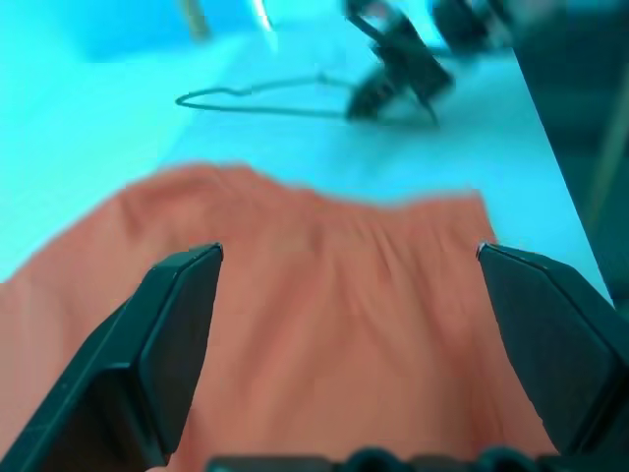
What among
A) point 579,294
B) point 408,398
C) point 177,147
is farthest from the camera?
point 177,147

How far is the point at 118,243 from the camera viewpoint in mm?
308

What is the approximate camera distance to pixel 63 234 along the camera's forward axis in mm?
317

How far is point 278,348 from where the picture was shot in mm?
243

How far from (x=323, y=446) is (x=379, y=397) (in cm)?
3.8

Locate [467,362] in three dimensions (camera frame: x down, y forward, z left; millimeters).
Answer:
(68, 208, -82)

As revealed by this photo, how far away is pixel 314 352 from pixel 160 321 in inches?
7.03

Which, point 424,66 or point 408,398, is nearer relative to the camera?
point 408,398

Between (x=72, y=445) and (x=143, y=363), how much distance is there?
1.4cm

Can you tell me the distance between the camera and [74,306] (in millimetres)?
281

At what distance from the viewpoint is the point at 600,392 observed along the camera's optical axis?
6.2cm

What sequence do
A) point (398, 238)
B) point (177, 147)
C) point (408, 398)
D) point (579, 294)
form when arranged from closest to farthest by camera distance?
point (579, 294)
point (408, 398)
point (398, 238)
point (177, 147)

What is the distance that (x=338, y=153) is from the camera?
1.226 ft

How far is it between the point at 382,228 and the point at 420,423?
138 millimetres

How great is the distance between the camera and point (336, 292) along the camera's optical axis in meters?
0.258

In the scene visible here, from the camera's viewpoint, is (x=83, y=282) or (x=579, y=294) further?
(x=83, y=282)

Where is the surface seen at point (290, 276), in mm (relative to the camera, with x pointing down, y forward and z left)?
(28, 277, 17)

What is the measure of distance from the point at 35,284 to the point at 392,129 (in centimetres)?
33.4

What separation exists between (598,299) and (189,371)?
0.262 ft

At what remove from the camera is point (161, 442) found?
0.222 ft

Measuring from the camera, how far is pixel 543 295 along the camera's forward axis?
7.7 cm

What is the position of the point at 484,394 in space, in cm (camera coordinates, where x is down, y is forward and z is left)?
(8.0, 19.6, -8.6)

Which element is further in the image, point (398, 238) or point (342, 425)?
point (398, 238)
